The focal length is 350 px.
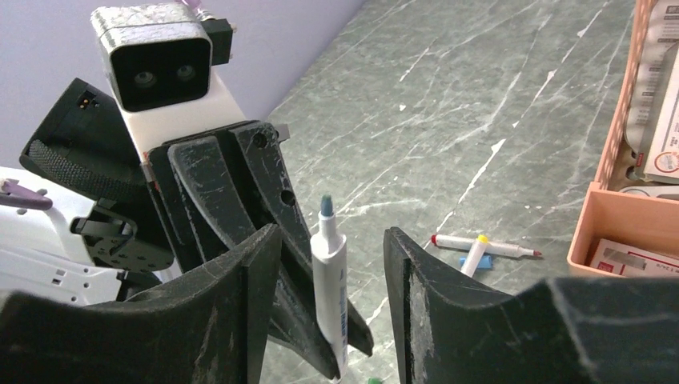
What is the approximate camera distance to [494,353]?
0.05 meters

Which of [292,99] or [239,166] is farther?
[292,99]

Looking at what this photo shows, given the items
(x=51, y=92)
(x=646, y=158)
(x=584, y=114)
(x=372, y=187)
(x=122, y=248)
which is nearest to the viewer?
(x=122, y=248)

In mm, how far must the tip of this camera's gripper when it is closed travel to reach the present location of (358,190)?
365

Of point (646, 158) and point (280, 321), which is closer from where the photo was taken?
point (280, 321)

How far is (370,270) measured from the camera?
0.43 meters

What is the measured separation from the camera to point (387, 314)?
1.279ft

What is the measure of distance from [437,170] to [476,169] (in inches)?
1.99

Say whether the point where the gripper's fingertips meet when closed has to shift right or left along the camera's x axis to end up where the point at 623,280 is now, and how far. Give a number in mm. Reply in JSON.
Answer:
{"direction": "right", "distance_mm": 34}

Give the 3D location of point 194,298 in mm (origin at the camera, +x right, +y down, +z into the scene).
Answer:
(-32, 23, 72)

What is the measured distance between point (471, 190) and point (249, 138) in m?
0.31

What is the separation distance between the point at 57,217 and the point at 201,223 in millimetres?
156

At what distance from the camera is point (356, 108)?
24.23 inches

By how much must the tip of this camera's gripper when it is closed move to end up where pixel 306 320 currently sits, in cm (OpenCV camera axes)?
(-1.1, 3.7, 0.0)

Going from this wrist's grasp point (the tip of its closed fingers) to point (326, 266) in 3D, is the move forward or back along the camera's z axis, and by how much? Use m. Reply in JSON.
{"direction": "back", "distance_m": 0.022}

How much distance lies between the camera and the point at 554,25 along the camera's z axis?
47.8cm

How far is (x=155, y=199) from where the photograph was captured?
0.17 m

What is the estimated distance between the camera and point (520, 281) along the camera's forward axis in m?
0.34

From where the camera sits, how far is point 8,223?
0.25m

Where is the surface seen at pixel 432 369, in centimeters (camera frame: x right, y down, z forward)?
(1.7, 3.5, 6.8)

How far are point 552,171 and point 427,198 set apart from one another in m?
0.14

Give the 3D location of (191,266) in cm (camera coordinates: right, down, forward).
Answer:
(-7.8, 3.8, 17.6)

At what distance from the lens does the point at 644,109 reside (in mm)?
312

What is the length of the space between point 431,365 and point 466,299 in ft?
0.05

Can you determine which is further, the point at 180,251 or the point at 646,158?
the point at 646,158

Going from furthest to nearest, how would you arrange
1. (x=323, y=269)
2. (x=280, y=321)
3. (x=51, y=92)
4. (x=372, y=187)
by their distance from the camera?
1. (x=51, y=92)
2. (x=372, y=187)
3. (x=280, y=321)
4. (x=323, y=269)

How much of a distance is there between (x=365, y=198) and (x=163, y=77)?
1.190 feet
